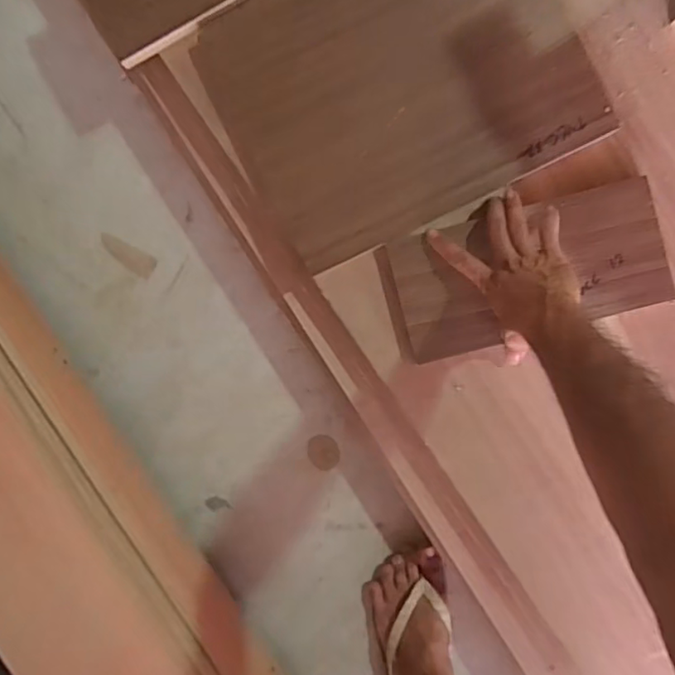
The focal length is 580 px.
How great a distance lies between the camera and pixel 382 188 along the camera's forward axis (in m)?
0.652

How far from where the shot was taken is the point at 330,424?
845 millimetres

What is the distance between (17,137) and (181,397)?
0.436m

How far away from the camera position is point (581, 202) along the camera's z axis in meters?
0.629

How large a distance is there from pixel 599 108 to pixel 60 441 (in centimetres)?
70.2

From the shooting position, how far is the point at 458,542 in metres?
0.746

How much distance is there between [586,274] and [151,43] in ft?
1.834

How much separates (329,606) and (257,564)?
0.119 meters

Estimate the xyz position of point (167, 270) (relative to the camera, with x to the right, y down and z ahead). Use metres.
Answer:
(-0.241, -0.098, 0.838)

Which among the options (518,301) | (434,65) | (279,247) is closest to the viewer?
(518,301)

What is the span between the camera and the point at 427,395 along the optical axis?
0.685m

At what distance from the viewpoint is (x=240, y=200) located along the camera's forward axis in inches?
27.32

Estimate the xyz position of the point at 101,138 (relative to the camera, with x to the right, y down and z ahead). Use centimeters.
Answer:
(-33.4, -28.4, 82.6)

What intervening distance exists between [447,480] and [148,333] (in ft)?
1.508

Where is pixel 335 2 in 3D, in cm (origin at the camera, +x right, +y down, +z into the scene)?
(-0.3, -37.3, 62.2)

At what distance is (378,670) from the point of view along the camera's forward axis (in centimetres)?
85.7

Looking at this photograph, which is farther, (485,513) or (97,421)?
(97,421)

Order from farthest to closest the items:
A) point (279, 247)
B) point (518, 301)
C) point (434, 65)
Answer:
point (279, 247) > point (434, 65) > point (518, 301)

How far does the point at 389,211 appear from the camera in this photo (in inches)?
25.81

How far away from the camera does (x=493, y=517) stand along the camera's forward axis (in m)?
0.706

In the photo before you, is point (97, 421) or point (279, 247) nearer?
point (279, 247)

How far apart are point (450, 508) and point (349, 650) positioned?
0.301 metres
